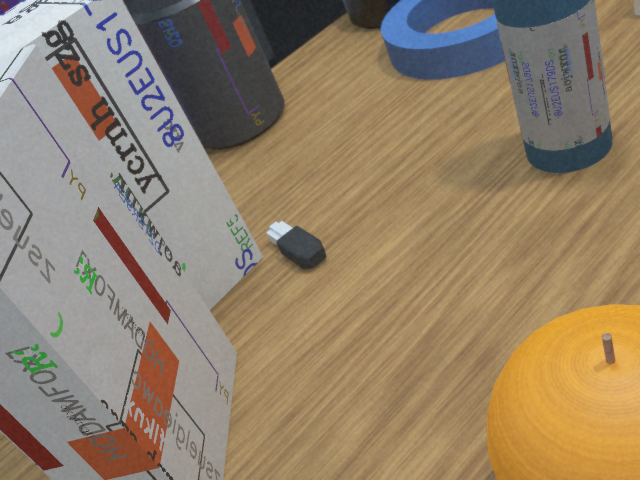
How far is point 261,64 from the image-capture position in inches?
20.23

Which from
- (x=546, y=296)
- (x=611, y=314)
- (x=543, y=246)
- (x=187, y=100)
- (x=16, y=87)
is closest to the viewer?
(x=611, y=314)

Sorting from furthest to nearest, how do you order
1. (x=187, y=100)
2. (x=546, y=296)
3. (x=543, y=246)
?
(x=187, y=100) → (x=543, y=246) → (x=546, y=296)

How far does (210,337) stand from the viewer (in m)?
0.34

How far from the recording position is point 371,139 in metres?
0.47

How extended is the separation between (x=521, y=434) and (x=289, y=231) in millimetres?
224

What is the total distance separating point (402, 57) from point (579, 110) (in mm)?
177

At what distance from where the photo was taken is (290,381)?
0.34m

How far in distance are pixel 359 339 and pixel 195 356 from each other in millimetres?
78

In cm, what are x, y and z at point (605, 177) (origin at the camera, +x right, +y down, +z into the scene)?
(14.4, -3.2, 36.9)

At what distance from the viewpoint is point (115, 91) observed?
0.33 m

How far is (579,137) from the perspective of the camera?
36.7cm

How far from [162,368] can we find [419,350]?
114 millimetres

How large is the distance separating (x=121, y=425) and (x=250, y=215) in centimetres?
22.4

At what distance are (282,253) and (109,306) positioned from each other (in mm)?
160

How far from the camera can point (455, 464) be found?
0.917ft

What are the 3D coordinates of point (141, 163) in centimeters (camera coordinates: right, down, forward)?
(-8.5, -3.7, 34.9)

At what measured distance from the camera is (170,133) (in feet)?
1.17

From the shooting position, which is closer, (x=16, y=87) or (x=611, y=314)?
(x=611, y=314)

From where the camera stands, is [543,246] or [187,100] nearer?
[543,246]

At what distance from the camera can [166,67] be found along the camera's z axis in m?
0.49

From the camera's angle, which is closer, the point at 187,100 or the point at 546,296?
the point at 546,296

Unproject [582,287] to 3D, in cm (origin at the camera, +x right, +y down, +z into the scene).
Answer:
(11.6, 2.1, 32.2)
